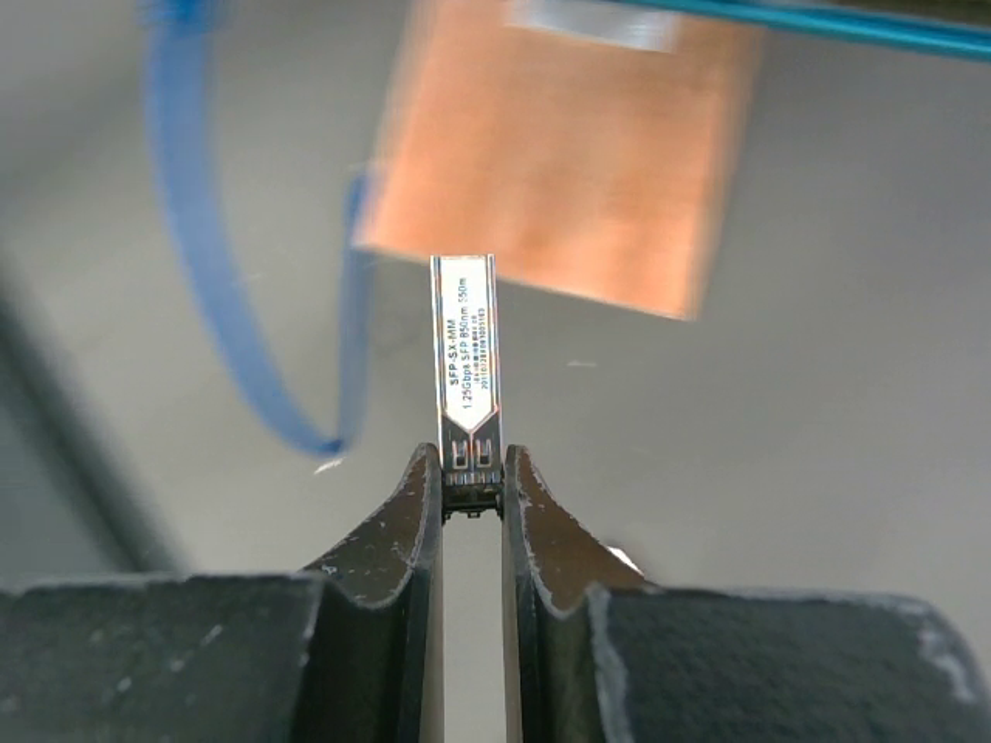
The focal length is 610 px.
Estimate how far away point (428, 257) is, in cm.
40.9
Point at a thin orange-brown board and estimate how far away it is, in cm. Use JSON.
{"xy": [573, 158], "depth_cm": 40.8}
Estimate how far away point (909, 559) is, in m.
0.40
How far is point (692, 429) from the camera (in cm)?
40.5
